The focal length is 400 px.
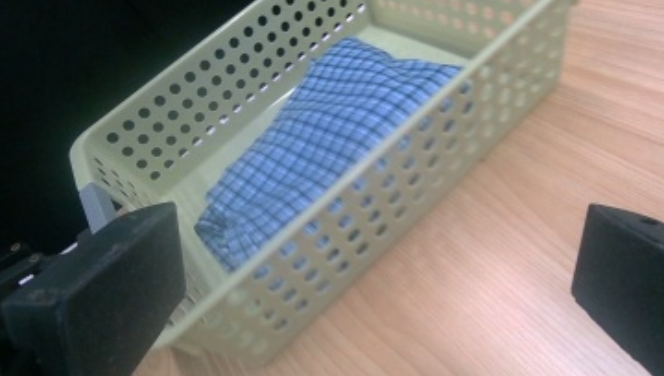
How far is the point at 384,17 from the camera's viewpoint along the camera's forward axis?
1.229ft

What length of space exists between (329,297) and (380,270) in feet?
0.113

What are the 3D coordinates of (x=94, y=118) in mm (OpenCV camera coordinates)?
(-552, -161, 943)

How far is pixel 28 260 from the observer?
0.244m

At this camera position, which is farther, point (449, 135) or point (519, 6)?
point (519, 6)

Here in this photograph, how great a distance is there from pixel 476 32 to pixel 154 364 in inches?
12.65

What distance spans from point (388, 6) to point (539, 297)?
0.913ft

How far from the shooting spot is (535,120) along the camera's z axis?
25.6cm

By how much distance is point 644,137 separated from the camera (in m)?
0.223

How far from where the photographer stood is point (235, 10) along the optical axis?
3.303 feet

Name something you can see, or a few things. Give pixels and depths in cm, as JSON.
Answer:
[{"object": "basket", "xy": [506, 56], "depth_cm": 20.7}, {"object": "cloth", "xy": [347, 122], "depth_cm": 24.5}]

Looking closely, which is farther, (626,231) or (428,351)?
(428,351)

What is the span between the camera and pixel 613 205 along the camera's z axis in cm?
20.7

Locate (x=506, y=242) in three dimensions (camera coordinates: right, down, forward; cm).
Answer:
(9.6, 3.0, 21.7)

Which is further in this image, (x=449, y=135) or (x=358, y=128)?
(x=358, y=128)

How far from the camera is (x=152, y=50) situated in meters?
0.955

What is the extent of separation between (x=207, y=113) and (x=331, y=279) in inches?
7.69

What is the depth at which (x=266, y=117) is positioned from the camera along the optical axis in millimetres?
363
